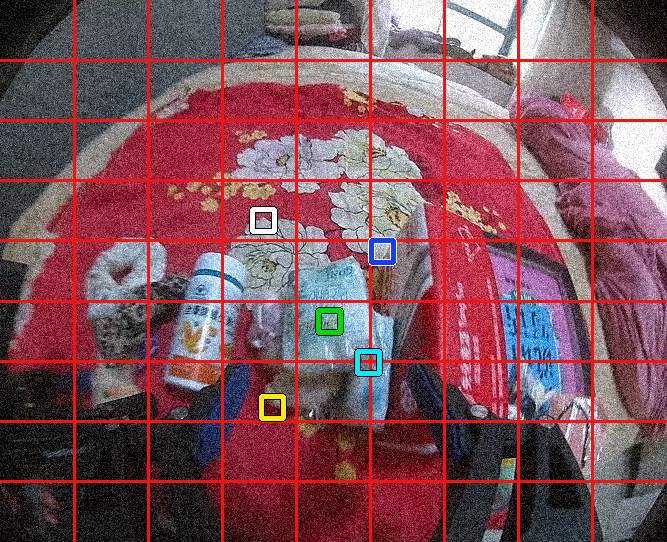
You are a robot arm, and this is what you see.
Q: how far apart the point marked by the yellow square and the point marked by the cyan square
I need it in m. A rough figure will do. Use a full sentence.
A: Measured point to point, the point marked by the yellow square and the point marked by the cyan square are 0.09 m apart.
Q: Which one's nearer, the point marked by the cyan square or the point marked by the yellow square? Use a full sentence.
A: Between the point marked by the cyan square and the point marked by the yellow square, the one closer to the camera is the point marked by the cyan square.
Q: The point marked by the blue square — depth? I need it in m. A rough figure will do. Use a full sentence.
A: The z-distance from the camera to the point marked by the blue square is 0.26 m.
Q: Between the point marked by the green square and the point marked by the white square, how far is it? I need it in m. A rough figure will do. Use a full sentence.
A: The point marked by the white square and the point marked by the green square are 0.17 m apart.
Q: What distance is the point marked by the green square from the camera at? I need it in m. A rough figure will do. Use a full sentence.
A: The camera is separated from the point marked by the green square by 0.15 m.
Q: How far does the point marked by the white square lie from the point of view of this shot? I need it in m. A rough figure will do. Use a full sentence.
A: The camera sees the point marked by the white square at a depth of 0.26 m.
